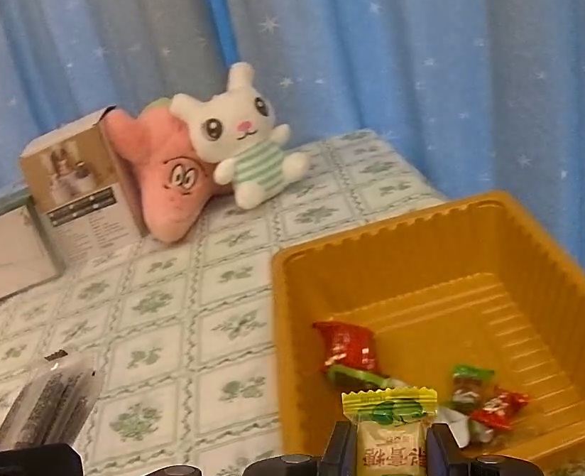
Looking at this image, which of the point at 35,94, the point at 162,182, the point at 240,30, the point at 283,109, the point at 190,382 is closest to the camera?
the point at 190,382

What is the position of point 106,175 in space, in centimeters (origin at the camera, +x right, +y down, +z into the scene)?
(-26.1, -9.2, 71.0)

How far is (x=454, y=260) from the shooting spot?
1.486ft

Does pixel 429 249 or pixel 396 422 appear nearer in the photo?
pixel 396 422

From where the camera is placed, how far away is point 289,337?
1.177 feet

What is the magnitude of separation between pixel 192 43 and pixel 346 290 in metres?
0.564

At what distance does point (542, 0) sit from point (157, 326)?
2.469 feet

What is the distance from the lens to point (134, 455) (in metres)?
0.389

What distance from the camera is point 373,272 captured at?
45.7 cm

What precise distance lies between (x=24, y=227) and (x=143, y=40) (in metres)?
0.394

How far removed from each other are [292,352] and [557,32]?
74.1 cm

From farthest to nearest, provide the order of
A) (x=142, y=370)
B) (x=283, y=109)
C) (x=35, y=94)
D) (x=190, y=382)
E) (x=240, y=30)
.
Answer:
1. (x=35, y=94)
2. (x=283, y=109)
3. (x=240, y=30)
4. (x=142, y=370)
5. (x=190, y=382)

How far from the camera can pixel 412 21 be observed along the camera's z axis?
0.842m

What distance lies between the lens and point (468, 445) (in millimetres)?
293

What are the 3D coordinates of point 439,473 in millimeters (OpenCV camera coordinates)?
(30, 49, 100)

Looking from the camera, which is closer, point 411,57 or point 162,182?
point 162,182

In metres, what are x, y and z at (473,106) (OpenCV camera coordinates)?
(0.316, -0.243, 0.905)

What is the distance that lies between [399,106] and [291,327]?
25.81 inches

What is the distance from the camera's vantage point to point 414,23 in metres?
0.843

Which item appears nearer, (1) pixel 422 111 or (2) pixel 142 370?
(2) pixel 142 370

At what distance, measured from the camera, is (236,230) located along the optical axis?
679 millimetres

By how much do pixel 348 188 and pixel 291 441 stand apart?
457mm

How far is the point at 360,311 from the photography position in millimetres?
461
